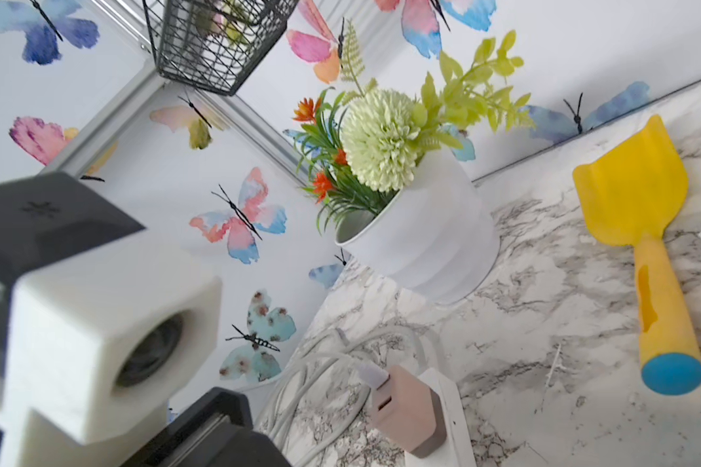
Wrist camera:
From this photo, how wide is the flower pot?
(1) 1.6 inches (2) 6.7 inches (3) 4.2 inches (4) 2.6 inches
3
